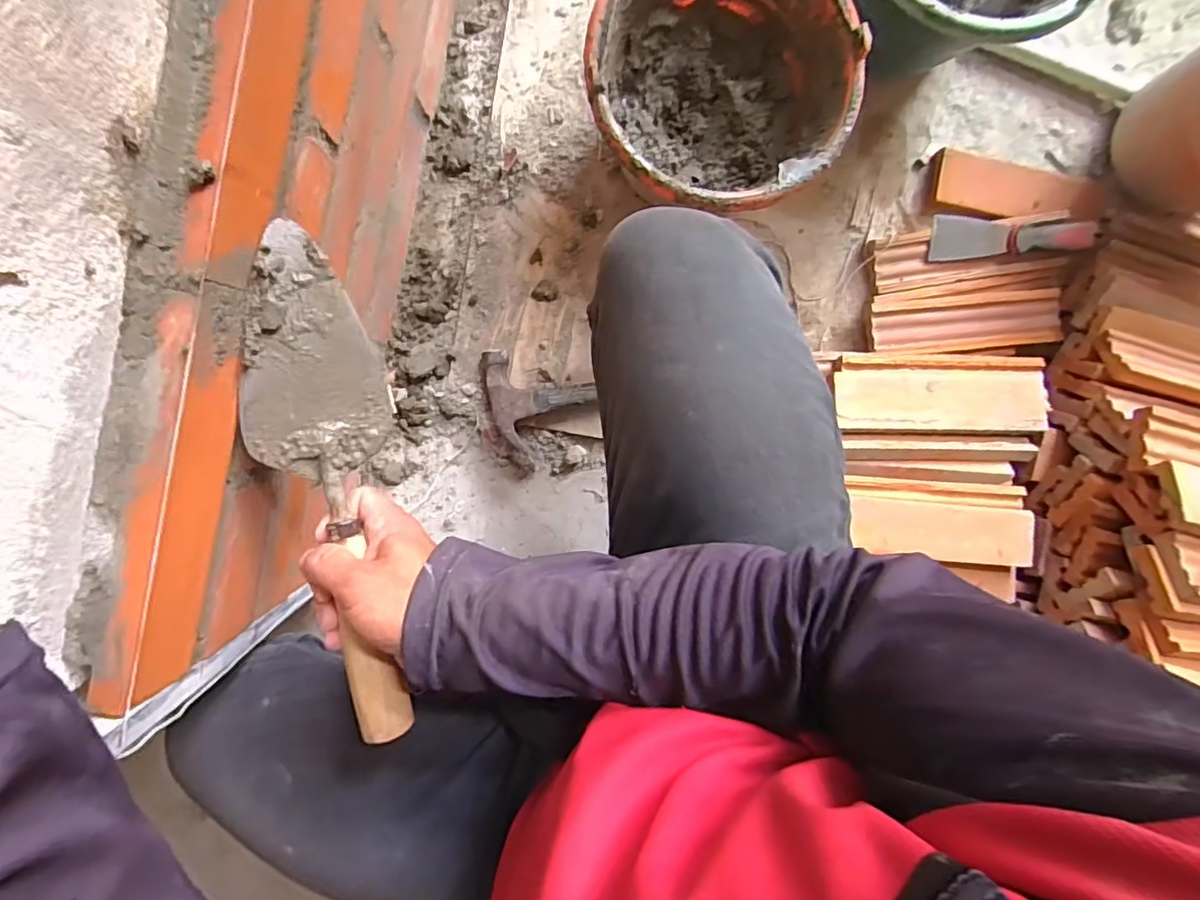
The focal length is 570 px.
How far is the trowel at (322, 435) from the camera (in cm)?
36.1
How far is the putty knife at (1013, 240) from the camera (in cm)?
67.3
